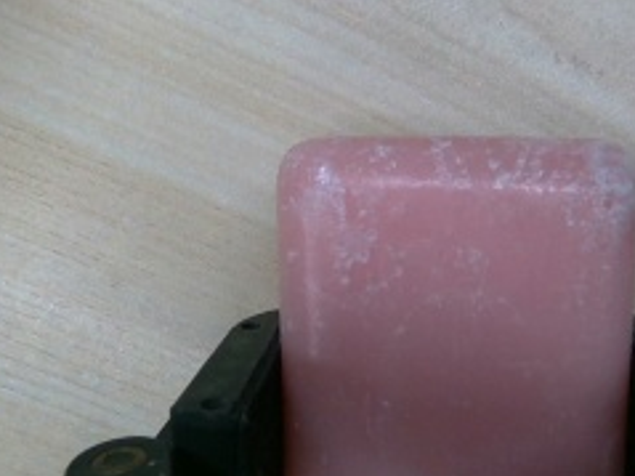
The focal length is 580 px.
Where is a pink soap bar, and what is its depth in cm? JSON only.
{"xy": [458, 240], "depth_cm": 7.0}
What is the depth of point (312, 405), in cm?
7.5
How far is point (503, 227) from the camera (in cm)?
7.0
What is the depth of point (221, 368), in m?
0.078
